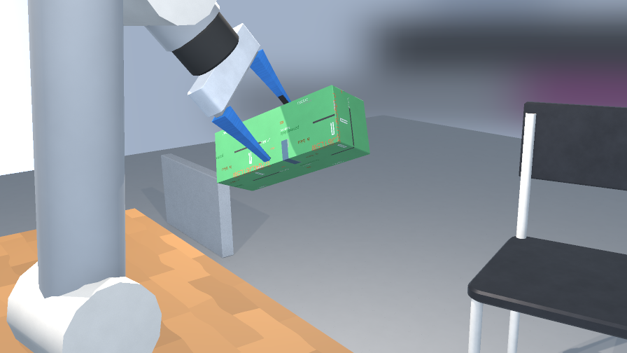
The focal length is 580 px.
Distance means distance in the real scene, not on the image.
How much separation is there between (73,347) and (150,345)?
8.2cm

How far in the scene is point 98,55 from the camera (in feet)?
1.64

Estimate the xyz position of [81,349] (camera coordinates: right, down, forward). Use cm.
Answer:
(-20.5, 15.2, 51.3)

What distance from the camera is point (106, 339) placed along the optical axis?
0.53m

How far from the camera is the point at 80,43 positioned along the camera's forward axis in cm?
49.0

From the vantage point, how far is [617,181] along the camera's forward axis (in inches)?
59.27

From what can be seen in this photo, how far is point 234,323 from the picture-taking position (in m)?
0.82

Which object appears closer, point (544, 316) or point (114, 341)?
point (114, 341)

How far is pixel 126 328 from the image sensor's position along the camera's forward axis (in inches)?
21.49

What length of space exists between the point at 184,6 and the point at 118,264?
0.27 m

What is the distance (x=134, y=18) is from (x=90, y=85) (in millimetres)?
145

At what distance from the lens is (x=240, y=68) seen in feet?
2.27

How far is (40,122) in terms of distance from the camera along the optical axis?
1.655ft

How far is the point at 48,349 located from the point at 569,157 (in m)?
1.41

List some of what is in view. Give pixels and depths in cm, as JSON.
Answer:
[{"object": "box", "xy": [295, 140], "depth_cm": 70.0}]

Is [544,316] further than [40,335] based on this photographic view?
Yes

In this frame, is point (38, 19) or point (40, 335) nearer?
point (38, 19)

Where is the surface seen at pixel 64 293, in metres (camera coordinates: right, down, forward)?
(-0.226, 0.106, 0.527)
